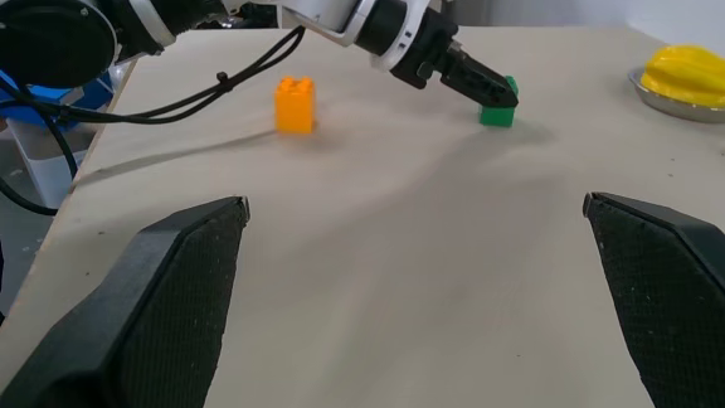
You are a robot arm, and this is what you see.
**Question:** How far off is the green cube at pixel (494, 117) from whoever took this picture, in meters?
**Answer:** Maybe 0.472 m.

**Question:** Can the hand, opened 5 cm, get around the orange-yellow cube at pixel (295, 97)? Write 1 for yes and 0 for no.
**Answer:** 1

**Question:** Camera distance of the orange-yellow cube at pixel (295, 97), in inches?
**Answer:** 16.6 in.

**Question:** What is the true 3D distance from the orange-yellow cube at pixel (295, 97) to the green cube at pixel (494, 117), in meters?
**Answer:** It's about 0.186 m.

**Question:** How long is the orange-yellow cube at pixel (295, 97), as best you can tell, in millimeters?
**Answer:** Estimated 46 mm.

